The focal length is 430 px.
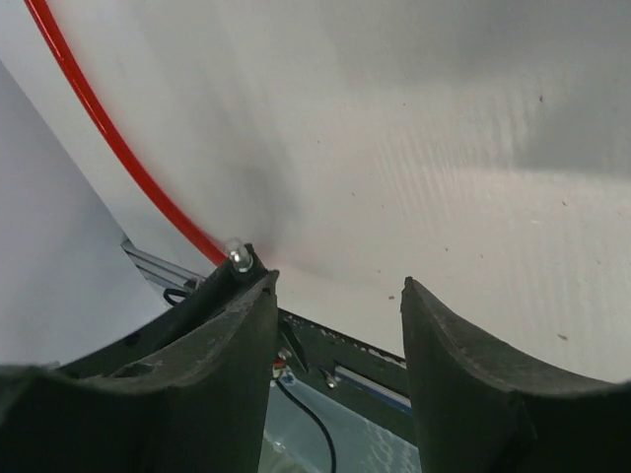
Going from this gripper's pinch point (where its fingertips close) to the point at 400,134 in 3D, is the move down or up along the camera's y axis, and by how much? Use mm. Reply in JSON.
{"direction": "up", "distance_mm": 60}

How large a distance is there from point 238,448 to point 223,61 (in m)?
0.199

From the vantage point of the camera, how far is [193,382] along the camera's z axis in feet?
0.217

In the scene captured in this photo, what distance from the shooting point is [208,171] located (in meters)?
0.324

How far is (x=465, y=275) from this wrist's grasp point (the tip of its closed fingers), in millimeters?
83

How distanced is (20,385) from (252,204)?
0.275 meters

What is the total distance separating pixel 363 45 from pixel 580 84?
0.260 ft

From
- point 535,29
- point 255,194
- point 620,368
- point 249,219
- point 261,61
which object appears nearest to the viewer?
point 535,29

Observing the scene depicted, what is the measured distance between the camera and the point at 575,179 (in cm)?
13.7

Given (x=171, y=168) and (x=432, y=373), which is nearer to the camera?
(x=432, y=373)

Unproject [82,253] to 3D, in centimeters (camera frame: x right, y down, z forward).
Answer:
(-34.7, 2.6, 65.7)

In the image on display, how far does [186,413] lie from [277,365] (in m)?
0.440

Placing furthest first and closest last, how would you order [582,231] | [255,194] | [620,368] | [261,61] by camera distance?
1. [255,194]
2. [261,61]
3. [620,368]
4. [582,231]

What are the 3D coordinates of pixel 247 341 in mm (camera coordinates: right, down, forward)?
(-15, 24, 100)

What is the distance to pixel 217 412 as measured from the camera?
0.076m

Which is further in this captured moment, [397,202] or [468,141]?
[397,202]

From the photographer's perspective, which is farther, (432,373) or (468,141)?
(468,141)

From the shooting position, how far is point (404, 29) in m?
0.147

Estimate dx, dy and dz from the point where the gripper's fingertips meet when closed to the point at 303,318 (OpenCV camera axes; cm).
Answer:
(-1.9, 5.6, 22.7)

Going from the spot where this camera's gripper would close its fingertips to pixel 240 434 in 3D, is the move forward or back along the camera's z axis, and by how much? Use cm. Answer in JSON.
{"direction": "back", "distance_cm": 5.7}

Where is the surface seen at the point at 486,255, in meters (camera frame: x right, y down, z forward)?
(0.076, 0.009, 0.184)

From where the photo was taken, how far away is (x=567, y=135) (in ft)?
0.427

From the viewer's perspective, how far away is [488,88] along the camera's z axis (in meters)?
0.139

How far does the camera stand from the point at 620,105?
115 mm

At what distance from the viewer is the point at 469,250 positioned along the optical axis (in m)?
0.190

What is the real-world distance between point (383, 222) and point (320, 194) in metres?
0.043

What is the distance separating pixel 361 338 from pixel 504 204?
18.7 cm
